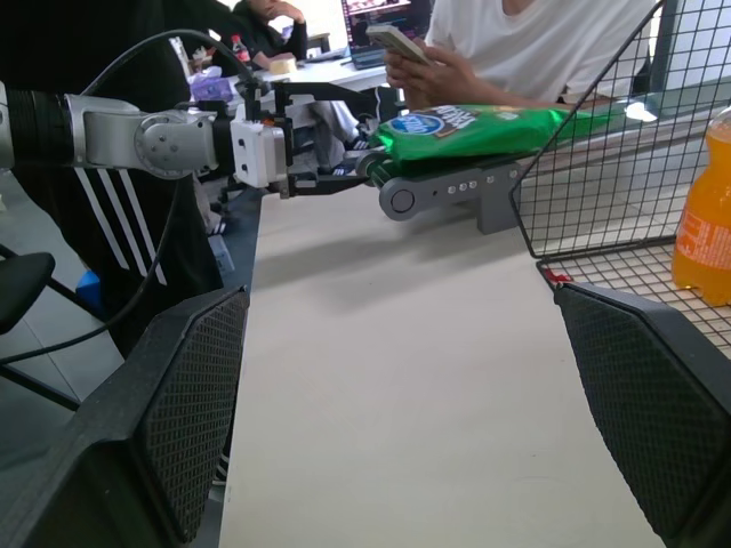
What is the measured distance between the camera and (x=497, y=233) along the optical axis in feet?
1.479

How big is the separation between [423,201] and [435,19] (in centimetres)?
69.2

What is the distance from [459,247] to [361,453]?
0.244 m

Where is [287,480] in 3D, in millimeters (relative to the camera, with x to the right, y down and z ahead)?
(-41, 116, 251)

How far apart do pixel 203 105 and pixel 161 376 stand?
0.397 meters

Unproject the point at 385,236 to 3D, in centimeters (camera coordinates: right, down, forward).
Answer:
(2.7, -3.9, 48.7)

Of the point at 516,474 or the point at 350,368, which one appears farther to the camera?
the point at 350,368

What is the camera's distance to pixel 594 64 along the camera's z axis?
818mm

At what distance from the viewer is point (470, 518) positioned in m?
0.216

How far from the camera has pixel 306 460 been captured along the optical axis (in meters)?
0.259

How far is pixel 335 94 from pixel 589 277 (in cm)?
26.7

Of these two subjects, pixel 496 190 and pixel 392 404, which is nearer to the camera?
pixel 392 404

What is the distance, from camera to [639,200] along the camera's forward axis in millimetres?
449

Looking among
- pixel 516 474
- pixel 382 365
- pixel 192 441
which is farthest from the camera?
pixel 382 365

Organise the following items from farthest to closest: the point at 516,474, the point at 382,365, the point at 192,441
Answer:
1. the point at 382,365
2. the point at 516,474
3. the point at 192,441

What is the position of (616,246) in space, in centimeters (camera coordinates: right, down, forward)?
(22.5, -2.4, 39.5)

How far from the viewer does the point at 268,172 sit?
0.367 meters

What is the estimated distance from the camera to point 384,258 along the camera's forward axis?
0.446 meters

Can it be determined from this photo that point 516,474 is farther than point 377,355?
No

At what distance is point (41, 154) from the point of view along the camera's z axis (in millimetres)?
351

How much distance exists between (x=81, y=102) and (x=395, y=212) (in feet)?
0.909

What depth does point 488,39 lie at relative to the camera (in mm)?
855
